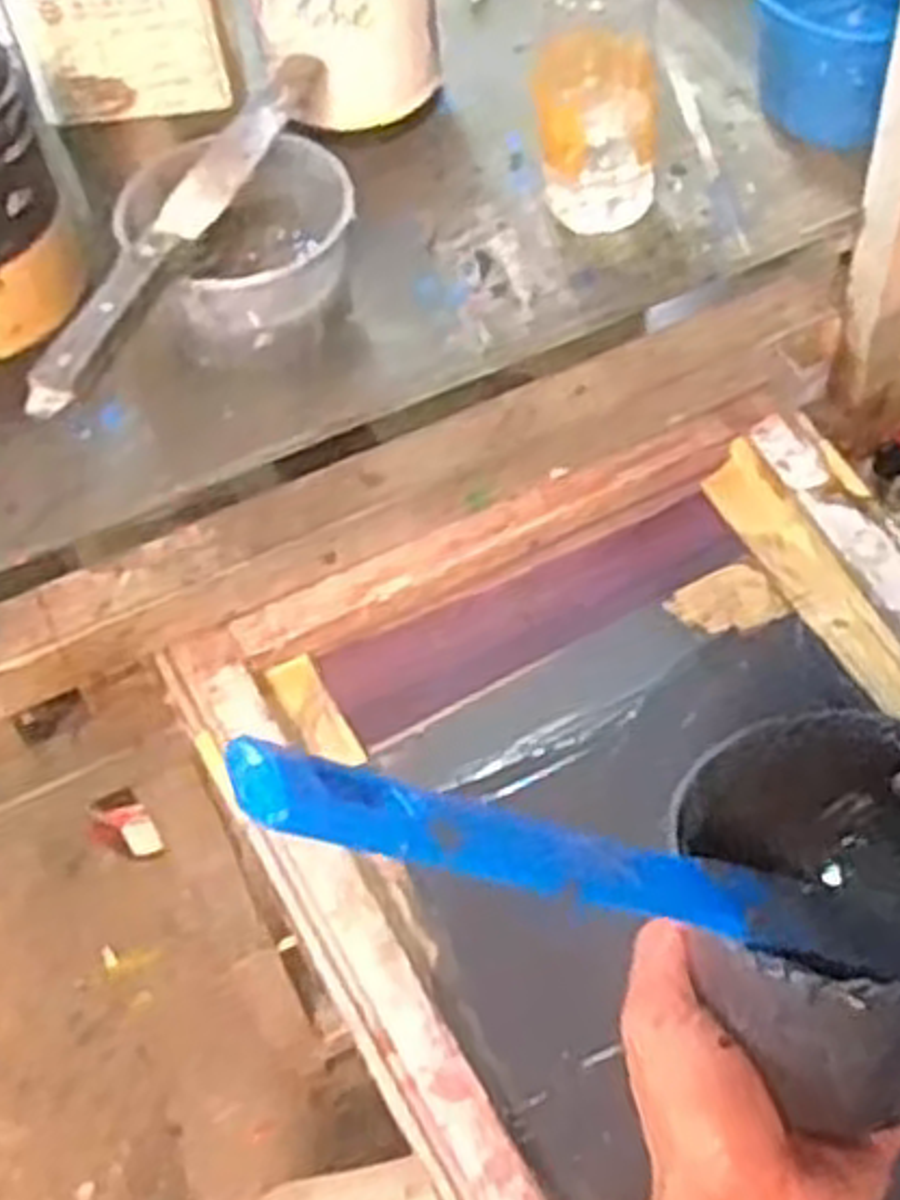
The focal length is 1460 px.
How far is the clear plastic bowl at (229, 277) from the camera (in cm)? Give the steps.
Edges: (112, 219), (357, 219)
Actual size ≈ 12.9 cm
Apparent size = 357 - 112 = 245 px
Depth = focal length · actual size / apparent size = 1460 · 12.9 / 245 = 76.9 cm
